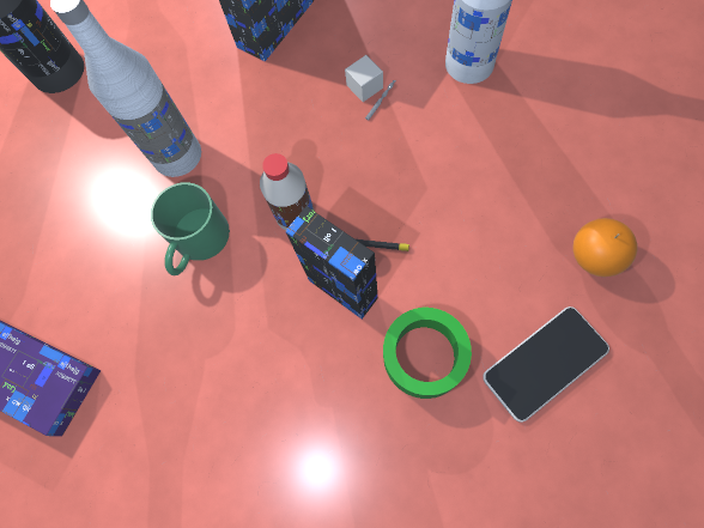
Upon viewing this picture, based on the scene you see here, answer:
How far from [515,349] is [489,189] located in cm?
23.0

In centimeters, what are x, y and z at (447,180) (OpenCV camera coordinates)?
(13.8, -12.2, 78.0)

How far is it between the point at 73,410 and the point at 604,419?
666 mm

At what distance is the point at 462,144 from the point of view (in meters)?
0.797

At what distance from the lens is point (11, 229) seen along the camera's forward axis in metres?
0.800

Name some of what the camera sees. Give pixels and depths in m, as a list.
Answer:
- phone [545,364]: 0.680 m
- mug [183,219]: 0.783 m
- box [29,377]: 0.691 m

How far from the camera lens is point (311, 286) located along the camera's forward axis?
0.742 meters

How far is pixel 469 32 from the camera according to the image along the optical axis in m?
0.733

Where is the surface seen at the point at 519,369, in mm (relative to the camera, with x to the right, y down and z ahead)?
(211, 133, 680)

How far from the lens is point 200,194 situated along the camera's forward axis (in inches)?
28.97

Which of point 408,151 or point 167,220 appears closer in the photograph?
point 167,220

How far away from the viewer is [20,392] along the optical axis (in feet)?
2.249

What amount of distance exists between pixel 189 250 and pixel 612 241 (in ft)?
1.779

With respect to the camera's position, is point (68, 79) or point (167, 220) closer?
point (167, 220)

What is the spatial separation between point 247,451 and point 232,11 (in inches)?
24.29

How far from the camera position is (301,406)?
0.692m

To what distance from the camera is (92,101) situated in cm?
86.5
